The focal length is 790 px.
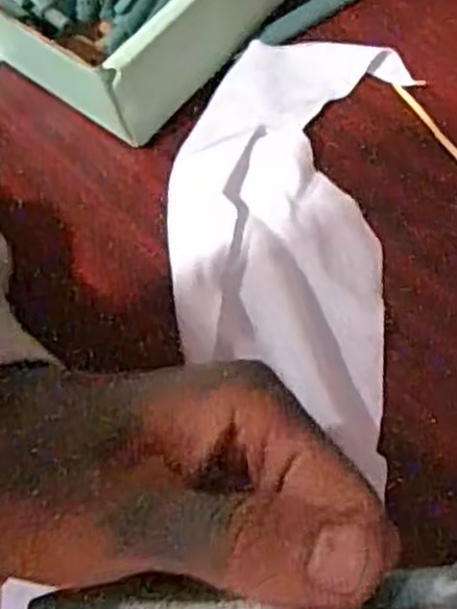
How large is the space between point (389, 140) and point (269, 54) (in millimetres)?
66

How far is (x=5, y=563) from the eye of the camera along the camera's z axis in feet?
0.73

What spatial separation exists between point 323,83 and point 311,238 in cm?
7.2

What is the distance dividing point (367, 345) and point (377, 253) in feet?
0.12

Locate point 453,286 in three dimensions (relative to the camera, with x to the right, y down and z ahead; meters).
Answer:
(0.087, -0.007, 0.299)

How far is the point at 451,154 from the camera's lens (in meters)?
0.32

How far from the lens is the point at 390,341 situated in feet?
0.96

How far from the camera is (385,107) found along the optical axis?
325 mm

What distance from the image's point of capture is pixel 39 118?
0.34m

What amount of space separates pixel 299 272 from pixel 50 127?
0.413ft

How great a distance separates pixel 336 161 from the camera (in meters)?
0.32

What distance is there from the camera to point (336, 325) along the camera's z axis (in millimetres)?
297

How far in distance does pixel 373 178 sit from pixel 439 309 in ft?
0.20

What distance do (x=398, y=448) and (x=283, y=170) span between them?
0.12 m

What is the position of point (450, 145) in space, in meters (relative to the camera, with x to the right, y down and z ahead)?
(0.093, -0.067, 0.318)

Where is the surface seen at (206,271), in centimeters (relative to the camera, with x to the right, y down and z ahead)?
(-0.8, -1.3, 30.3)

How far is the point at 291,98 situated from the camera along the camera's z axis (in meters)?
0.33

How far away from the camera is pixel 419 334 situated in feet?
0.96
